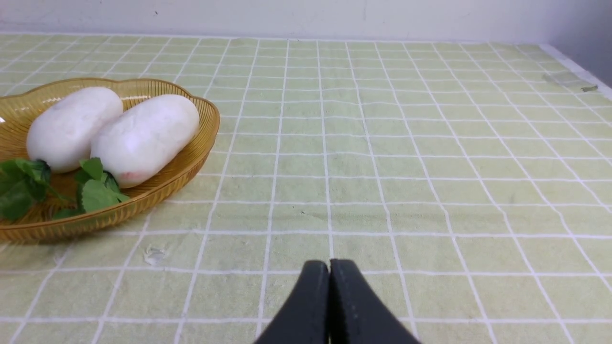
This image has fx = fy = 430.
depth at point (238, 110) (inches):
20
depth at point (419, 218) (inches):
14
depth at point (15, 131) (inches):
17
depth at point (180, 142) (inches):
16
